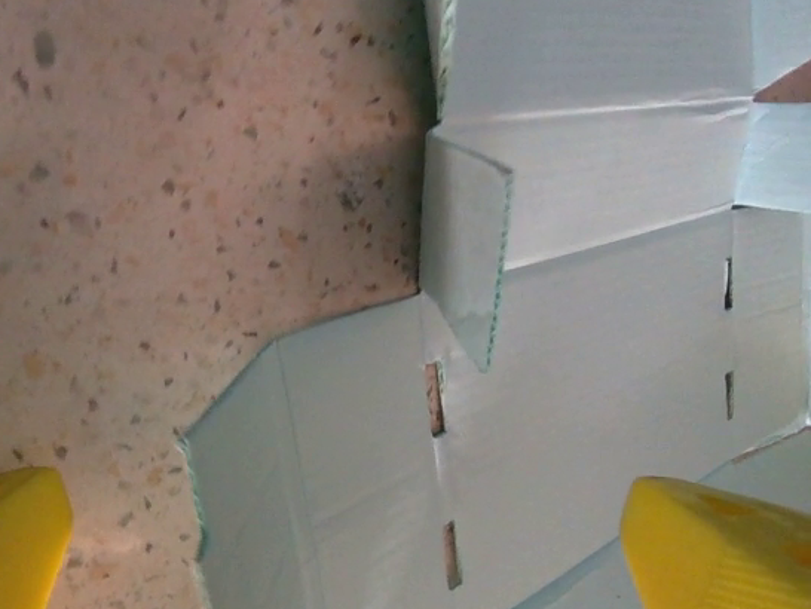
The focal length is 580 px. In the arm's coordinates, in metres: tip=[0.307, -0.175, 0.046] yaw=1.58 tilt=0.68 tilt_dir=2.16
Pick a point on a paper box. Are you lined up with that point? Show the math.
Paper box: at (416, 459)
Spot straight below the gripper: (251, 437)
Gap right in the image ≈ 0.045 m
Gap up in the image ≈ -0.015 m
Image right, in the arm's axes = (cos(yaw), sin(yaw)) = (cos(1.58), sin(1.58)) = (-0.009, 1.000)
Image up, in the arm's axes = (-sin(yaw), cos(yaw)) = (-1.000, -0.009)
Move = gap right × image right + gap up × image up = 0.045 × (-0.009, 1.000) + (-0.015) × (-1.000, -0.009) = (0.015, 0.045) m
Target = tip + move = (0.307, -0.175) + (0.015, 0.045) = (0.322, -0.130) m
Distance to move = √(0.015² + 0.045²) = 0.047 m
Lined up (within 0.02 m)? 0.047 ≥ 0.02, so no
